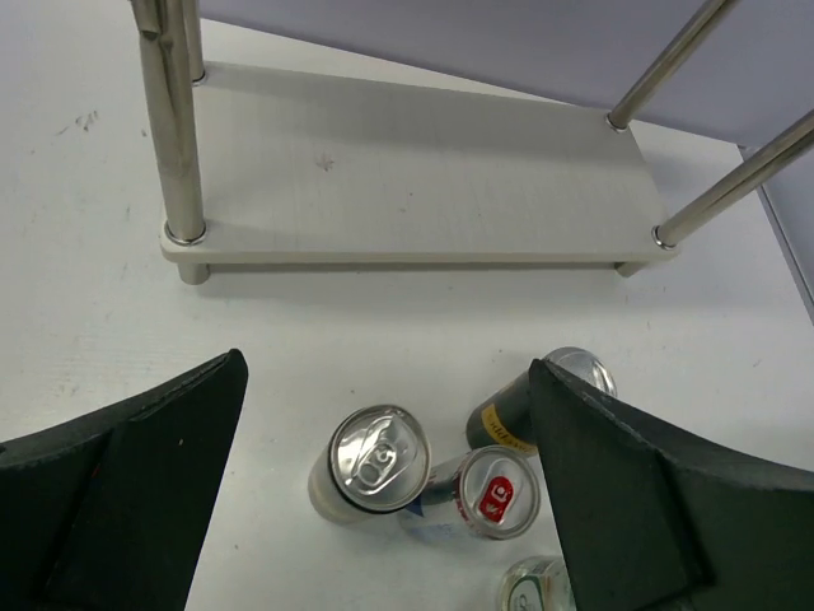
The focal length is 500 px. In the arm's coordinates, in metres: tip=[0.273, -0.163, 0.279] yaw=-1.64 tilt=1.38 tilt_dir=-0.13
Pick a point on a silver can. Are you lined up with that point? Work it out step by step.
Silver can: pixel (372, 470)
Going straight down, the gripper lands at: (285, 487)
Offset right in the picture ≈ 0.029 m
Offset up in the picture ≈ -0.008 m (measured in the arm's xy plane; from this camera angle, the point appears above the landing spot)
Picture right, in the arm's axes = (cos(yaw), sin(yaw)) = (cos(-1.64), sin(-1.64)) = (-0.069, -0.998)
Picture up, in the arm's axes = (-sin(yaw), cos(yaw)) = (0.998, -0.069)
Move = offset right · picture right + offset up · picture up = 0.029 · (-0.069, -0.998) + (-0.008) · (0.998, -0.069) = (-0.010, -0.028) m
New position = tip + move = (0.273, -0.163) + (-0.010, -0.028) = (0.263, -0.191) m
Length of the move = √((-0.010)² + (-0.028)²) = 0.030 m
Lined up (within 0.02 m)? 0.030 ≥ 0.02, so no
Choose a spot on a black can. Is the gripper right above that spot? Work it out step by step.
Black can: pixel (499, 420)
Going straight down, the gripper lands at: (285, 487)
Offset right in the picture ≈ 0.143 m
Offset up in the picture ≈ 0.046 m
Picture right, in the arm's axes = (cos(yaw), sin(yaw)) = (cos(-1.64), sin(-1.64)) = (-0.069, -0.998)
Picture up, in the arm's axes = (-sin(yaw), cos(yaw)) = (0.998, -0.069)
Move = offset right · picture right + offset up · picture up = 0.143 · (-0.069, -0.998) + 0.046 · (0.998, -0.069) = (0.036, -0.146) m
New position = tip + move = (0.273, -0.163) + (0.036, -0.146) = (0.309, -0.309) m
Length of the move = √(0.036² + (-0.146)²) = 0.150 m
Lined up (within 0.02 m)? 0.150 ≥ 0.02, so no
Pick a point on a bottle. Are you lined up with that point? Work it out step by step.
Bottle: pixel (536, 584)
Going straight down, the gripper lands at: (285, 487)
Offset right in the picture ≈ 0.175 m
Offset up in the picture ≈ -0.062 m
Picture right, in the arm's axes = (cos(yaw), sin(yaw)) = (cos(-1.64), sin(-1.64)) = (-0.069, -0.998)
Picture up, in the arm's axes = (-sin(yaw), cos(yaw)) = (0.998, -0.069)
Move = offset right · picture right + offset up · picture up = 0.175 · (-0.069, -0.998) + (-0.062) · (0.998, -0.069) = (-0.074, -0.170) m
New position = tip + move = (0.273, -0.163) + (-0.074, -0.170) = (0.199, -0.333) m
Length of the move = √((-0.074)² + (-0.170)²) = 0.185 m
Lined up (within 0.02 m)? 0.185 ≥ 0.02, so no
